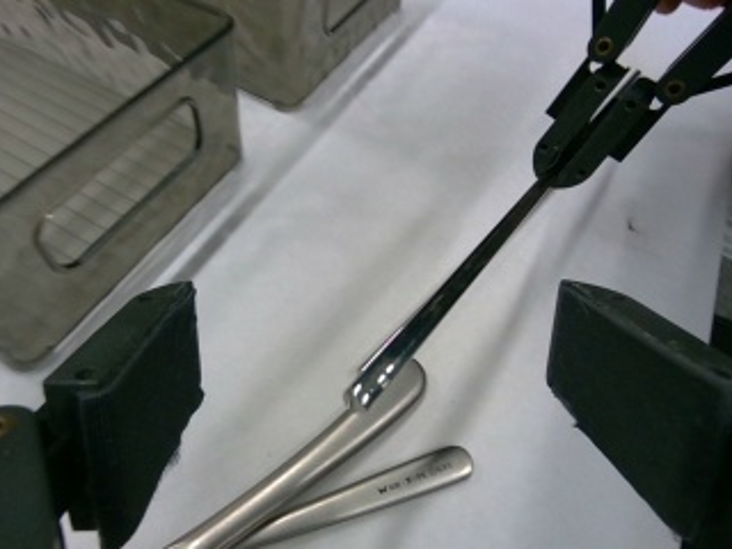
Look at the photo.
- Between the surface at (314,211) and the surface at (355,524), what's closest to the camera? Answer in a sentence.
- It's the surface at (355,524).
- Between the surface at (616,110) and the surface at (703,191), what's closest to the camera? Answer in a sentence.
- It's the surface at (616,110).
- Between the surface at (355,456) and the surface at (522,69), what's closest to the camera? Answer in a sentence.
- It's the surface at (355,456).
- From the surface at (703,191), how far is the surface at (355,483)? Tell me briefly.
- Estimated: 255 millimeters.
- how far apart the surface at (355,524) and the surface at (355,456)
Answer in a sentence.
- It's about 24 millimeters.
